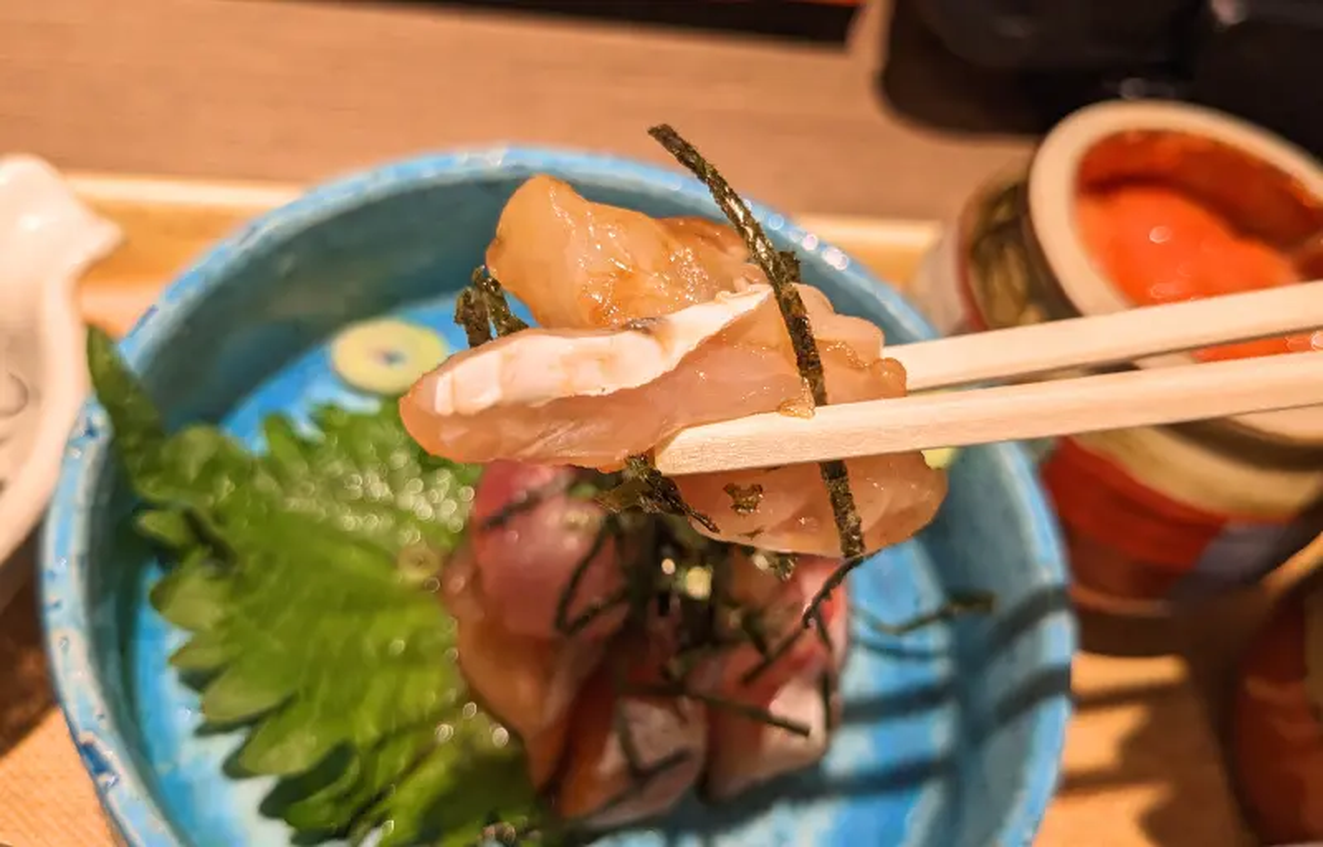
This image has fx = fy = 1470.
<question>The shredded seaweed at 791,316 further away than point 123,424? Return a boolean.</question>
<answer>False</answer>
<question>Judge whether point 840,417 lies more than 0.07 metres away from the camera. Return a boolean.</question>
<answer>True</answer>
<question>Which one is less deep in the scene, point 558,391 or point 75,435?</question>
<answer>Point 558,391.</answer>
